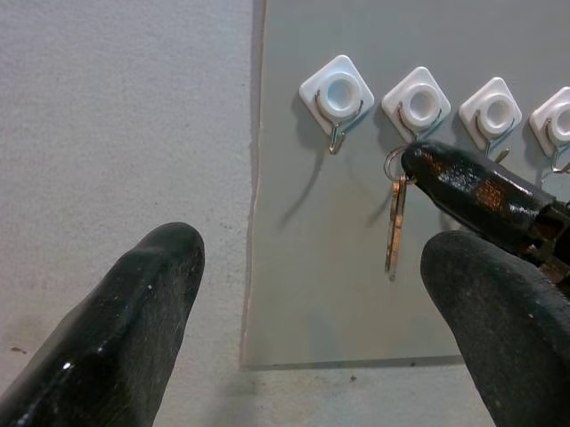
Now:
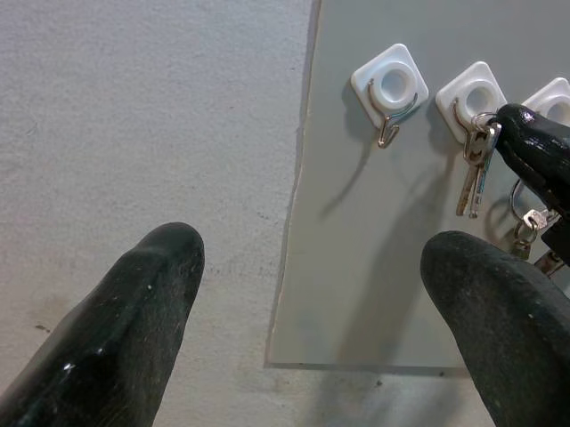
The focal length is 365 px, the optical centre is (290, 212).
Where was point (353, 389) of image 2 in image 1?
[328, 385]
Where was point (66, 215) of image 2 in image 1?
[34, 239]
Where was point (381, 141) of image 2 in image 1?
[332, 148]
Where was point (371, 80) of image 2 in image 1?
[318, 91]
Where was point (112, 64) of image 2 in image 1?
[68, 92]
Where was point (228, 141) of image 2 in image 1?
[186, 158]
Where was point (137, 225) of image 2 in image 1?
[105, 243]
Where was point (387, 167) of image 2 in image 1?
[341, 172]
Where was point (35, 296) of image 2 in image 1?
[9, 319]
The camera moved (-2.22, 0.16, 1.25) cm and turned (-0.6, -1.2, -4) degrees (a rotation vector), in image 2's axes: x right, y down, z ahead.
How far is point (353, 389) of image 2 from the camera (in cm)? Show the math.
In image 1: (328, 385)
Lens distortion: small
With the camera's turn undone = (328, 385) rotated by (0.6, 1.2, 4) degrees = (324, 383)
Parallax in x = 324 - 353 = -29 px
Pixels from centre = 324 - 290 = 34 px
Depth = (focal length * move right - pixels from centre * move ahead) / parallax = (365 * (-2.22) - 34 * 1.25) / (-29) = (-810.3 - 42.5) / (-29) = -852.8 / (-29) = 29.4 cm
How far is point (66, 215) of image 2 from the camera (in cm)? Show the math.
In image 1: (34, 239)
Lens distortion: small
With the camera's turn undone = (34, 239) rotated by (0.6, 1.2, 4) degrees = (44, 217)
Parallax in x = 44 - 66 = -22 px
Pixels from centre = 44 - 290 = -246 px
Depth = (focal length * move right - pixels from centre * move ahead) / parallax = (365 * (-2.22) - (-246) * 1.25) / (-22) = (-810.3 - (-307.5)) / (-22) = -502.8 / (-22) = 22.9 cm
